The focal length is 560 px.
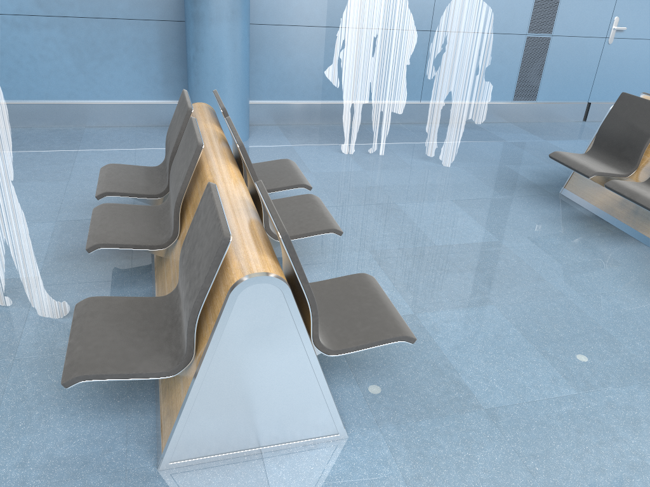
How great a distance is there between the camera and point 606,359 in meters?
2.83

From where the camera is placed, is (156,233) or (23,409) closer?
(23,409)

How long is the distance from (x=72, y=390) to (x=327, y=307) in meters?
1.14

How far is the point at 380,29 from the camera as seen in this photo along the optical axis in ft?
16.3

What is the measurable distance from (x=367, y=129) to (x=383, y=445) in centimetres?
458

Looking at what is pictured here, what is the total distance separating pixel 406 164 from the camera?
5.32 meters

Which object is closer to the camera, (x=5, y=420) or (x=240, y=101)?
(x=5, y=420)

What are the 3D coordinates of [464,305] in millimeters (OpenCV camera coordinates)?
(793, 350, 3187)

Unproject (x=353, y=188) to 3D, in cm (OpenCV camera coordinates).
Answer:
(24, -46, 469)

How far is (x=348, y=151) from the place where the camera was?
547 centimetres

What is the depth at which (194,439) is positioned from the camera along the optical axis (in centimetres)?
204

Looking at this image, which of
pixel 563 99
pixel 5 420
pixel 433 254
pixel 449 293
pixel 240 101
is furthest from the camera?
pixel 563 99

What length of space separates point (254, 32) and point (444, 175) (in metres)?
2.45

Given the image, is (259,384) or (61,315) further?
(61,315)

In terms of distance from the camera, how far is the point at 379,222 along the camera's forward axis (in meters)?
4.10

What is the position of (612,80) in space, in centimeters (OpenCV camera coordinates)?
(368, -209, 721)

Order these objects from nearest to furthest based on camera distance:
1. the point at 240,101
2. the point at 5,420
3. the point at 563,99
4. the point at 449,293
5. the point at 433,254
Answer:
the point at 5,420 < the point at 449,293 < the point at 433,254 < the point at 240,101 < the point at 563,99

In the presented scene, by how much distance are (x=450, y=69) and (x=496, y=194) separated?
47.3 inches

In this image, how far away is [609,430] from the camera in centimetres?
238

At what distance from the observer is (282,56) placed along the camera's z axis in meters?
5.93

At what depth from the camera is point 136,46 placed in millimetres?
5502

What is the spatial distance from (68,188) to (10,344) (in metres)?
1.94

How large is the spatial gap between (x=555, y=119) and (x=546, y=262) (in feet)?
13.6
